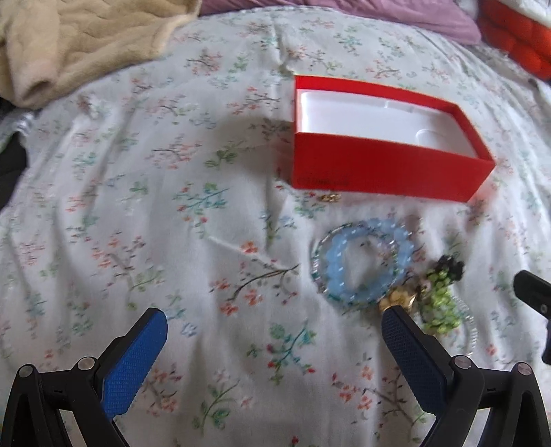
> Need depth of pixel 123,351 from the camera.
Roughly 69 mm from the viewpoint.
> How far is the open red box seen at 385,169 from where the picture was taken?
Its depth is about 177 mm.
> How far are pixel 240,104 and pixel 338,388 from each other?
Approximately 282 mm.
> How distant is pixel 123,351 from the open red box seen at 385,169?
My estimate is 198 mm.
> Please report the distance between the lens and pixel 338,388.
Roughly 131 mm from the viewpoint.
